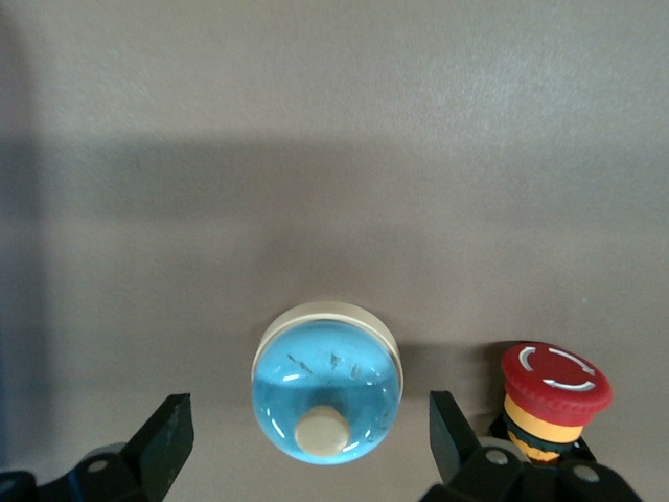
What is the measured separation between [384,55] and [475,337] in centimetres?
11.9

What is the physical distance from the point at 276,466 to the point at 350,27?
0.642 ft

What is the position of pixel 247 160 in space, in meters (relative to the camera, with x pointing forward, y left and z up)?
(0.158, 0.035, 0.036)

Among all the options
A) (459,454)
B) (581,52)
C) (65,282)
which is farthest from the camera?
(65,282)

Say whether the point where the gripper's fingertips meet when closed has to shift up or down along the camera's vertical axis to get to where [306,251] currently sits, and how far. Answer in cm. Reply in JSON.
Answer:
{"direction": "up", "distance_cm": 6.0}

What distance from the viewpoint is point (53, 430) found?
0.640 feet

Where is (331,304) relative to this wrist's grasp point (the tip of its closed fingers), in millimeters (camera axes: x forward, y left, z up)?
(6, -9, 38)

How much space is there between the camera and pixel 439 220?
0.529ft

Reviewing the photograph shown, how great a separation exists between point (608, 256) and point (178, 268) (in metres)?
0.178

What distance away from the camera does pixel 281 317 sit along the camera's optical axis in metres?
0.173

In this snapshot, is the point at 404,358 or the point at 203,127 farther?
the point at 404,358

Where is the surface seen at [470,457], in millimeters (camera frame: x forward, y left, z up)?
(106, -35, -54)

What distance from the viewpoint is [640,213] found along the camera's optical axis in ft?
0.518

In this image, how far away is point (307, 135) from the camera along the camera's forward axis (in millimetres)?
154

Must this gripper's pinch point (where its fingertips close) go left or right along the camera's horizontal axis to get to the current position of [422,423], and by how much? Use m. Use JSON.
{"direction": "right", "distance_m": 0.051}

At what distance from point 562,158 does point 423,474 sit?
15.5 centimetres

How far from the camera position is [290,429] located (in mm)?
148

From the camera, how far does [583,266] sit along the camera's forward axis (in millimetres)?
164

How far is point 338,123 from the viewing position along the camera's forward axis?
0.153 metres

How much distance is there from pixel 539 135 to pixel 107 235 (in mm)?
177

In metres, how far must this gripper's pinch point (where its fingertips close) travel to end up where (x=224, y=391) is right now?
0.047

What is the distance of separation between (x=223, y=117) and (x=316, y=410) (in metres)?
0.114

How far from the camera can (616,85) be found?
0.146 meters

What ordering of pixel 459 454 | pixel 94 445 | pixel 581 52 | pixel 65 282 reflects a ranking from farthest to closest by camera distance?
pixel 94 445 > pixel 65 282 > pixel 581 52 > pixel 459 454

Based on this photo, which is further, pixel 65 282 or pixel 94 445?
pixel 94 445

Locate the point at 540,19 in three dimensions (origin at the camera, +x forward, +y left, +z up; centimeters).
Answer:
(14.1, -7.2, 8.2)

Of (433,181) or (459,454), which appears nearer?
(459,454)
